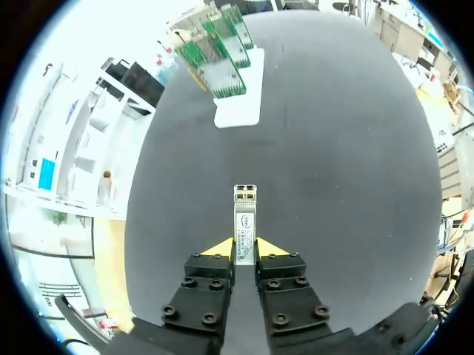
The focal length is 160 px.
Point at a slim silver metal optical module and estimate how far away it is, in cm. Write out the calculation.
Location: (244, 192)
Edges: (234, 224), (255, 224)
Apparent size = 255 - 234 = 21 px
Physical size ~ 1.5 cm
Distance from the camera = focal length * physical size / apparent size = 160 * 1.5 / 21 = 11.4 cm
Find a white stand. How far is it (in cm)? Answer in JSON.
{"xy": [238, 111], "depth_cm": 25.2}
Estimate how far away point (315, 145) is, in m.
0.201
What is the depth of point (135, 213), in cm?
28.9
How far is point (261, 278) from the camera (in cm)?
7.8
